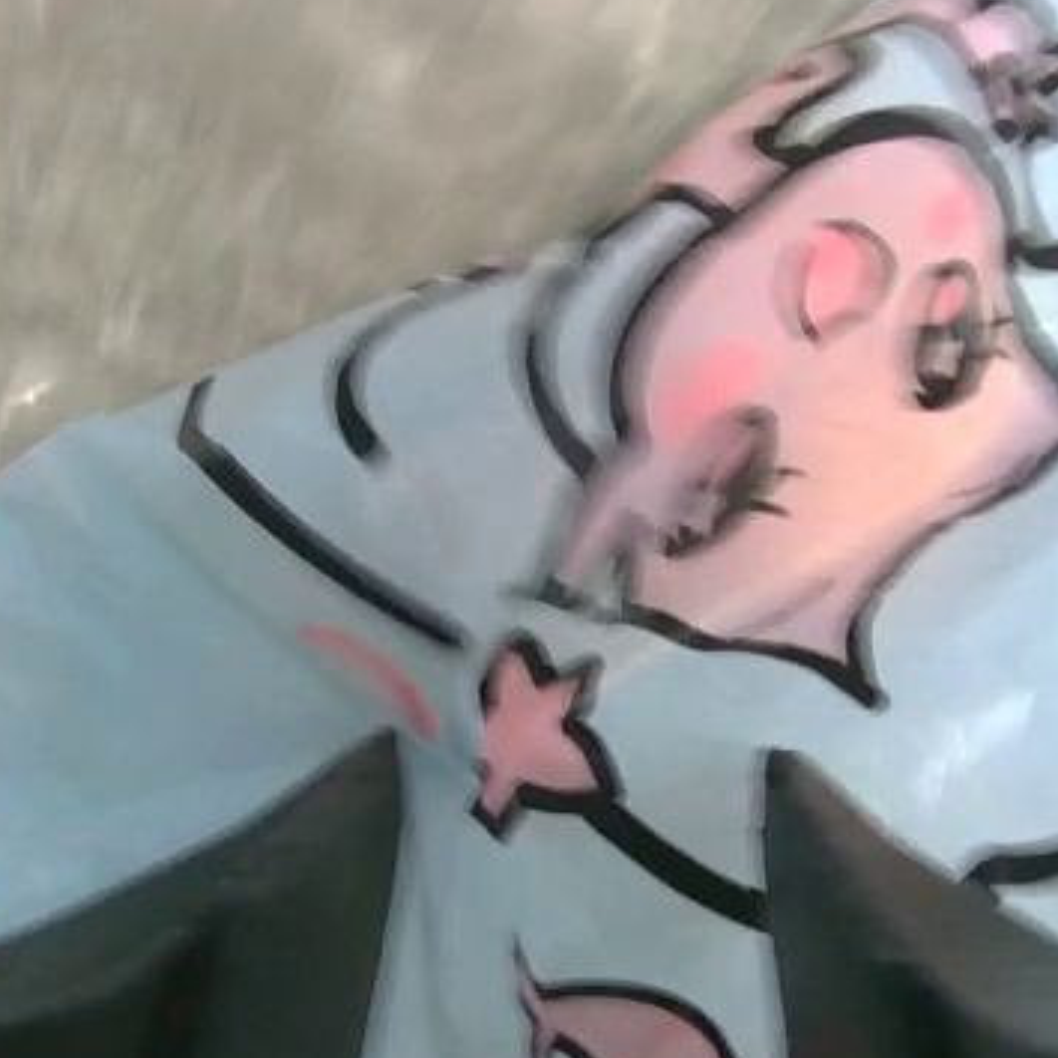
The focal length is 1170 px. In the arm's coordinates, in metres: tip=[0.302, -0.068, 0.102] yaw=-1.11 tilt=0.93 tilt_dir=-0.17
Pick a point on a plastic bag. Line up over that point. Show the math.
Plastic bag: pixel (1053, 428)
Where the gripper would land: (495, 733)
Error right in the image ≈ 0.095 m
Error up in the image ≈ 0.043 m
Image right, in the arm's axes = (cos(yaw), sin(yaw)) = (cos(-1.11), sin(-1.11)) = (0.445, -0.896)
Image up, in the arm's axes = (-sin(yaw), cos(yaw)) = (0.896, 0.445)
Move = error right · image right + error up · image up = 0.095 · (0.445, -0.896) + 0.043 · (0.896, 0.445) = (0.081, -0.066) m
Goal = tip + move = (0.302, -0.068) + (0.081, -0.066) = (0.383, -0.134) m
Length of the move = √(0.081² + (-0.066)²) = 0.104 m
Lined up already (within 0.02 m)? 0.104 ≥ 0.02, so no
